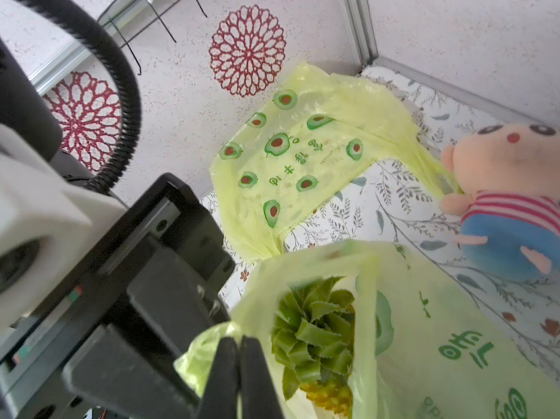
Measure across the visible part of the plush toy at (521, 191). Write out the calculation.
Real span ≈ 15.5 cm
Opposite edges: (512, 124), (533, 278)
Span in pixels = √((533 − 512)² + (278 − 124)²) = 155 px
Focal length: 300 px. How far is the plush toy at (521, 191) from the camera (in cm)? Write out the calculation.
Distance from the camera = focal length × real span ÷ span in pixels = 300 × 15.5 ÷ 155 = 30.0 cm
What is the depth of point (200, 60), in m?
0.61
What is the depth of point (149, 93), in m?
0.61
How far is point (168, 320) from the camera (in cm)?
10.6
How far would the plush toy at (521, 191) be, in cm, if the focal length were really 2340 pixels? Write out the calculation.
Distance from the camera = focal length × real span ÷ span in pixels = 2340 × 15.5 ÷ 155 = 234.0 cm
